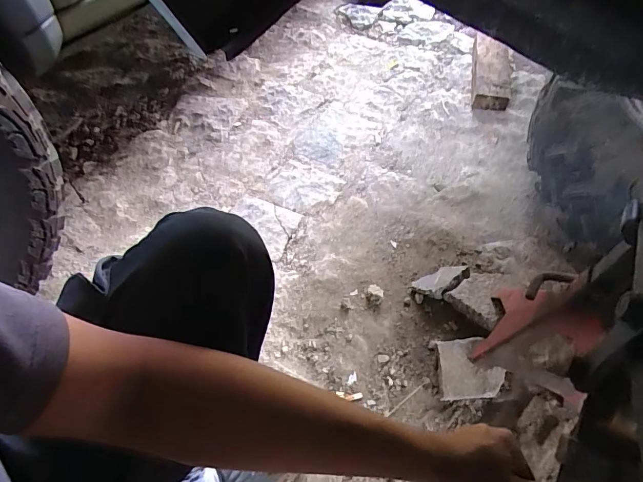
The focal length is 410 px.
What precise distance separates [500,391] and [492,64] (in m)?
0.934

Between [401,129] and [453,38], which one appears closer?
[401,129]

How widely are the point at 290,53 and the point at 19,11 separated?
0.897m

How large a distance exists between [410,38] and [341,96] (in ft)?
1.270

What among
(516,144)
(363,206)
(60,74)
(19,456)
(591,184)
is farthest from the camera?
(60,74)

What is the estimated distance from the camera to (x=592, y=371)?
34.9 cm

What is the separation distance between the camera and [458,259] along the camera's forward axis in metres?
0.877

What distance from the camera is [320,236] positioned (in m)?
0.926

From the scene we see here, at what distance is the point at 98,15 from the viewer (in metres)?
0.805

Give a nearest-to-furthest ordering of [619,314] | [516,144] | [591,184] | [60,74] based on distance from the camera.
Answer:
[619,314]
[591,184]
[516,144]
[60,74]

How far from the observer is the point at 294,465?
0.335 meters

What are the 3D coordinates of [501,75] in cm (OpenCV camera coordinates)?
(50.9, -47.0, 115.4)

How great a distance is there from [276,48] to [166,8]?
121.1 centimetres

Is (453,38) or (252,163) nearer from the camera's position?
(252,163)

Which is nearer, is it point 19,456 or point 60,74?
point 19,456

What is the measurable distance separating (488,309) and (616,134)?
1.272 ft

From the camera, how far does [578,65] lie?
0.513 m

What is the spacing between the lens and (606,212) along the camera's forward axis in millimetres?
701

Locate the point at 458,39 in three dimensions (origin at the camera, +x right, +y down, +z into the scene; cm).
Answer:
(45.7, -67.5, 136.5)

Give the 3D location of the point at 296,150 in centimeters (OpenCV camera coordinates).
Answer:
(-6.8, -24.2, 108.9)

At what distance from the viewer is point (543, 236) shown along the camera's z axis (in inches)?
34.91

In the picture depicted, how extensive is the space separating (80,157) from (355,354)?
0.913 m

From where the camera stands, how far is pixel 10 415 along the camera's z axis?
0.232 m
